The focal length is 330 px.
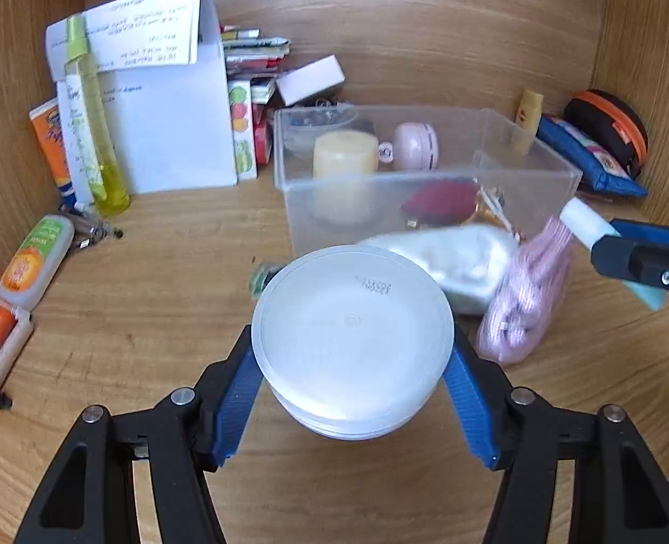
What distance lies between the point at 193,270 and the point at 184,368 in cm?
8.6

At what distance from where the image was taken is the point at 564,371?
0.575ft

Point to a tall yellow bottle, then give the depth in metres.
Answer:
(92, 140), 0.240 metres

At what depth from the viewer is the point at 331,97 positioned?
14.04 inches

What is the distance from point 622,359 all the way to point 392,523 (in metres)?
0.200

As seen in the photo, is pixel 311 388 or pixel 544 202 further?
pixel 544 202

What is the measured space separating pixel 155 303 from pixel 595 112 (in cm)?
56.0

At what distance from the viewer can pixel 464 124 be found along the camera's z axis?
0.340 metres

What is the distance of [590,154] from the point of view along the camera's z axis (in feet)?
1.003

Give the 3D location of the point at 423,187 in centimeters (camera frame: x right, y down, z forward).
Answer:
(6.0, -5.6, 21.2)

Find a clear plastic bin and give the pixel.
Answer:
(560, 167)

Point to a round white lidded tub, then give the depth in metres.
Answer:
(352,338), 0.096 metres

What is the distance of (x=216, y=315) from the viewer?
0.702 ft

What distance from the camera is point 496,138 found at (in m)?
0.332

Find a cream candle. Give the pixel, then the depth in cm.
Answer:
(345, 156), 23.9 cm

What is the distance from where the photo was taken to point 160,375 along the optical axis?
17.7 centimetres

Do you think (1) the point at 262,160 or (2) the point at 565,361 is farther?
(1) the point at 262,160

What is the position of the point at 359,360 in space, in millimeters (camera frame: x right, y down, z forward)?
(7, 25, 91)

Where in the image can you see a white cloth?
[455,251]

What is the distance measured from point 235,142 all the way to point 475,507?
1.173 ft

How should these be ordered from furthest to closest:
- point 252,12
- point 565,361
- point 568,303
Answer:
point 252,12 > point 568,303 > point 565,361

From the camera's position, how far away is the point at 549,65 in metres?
0.359
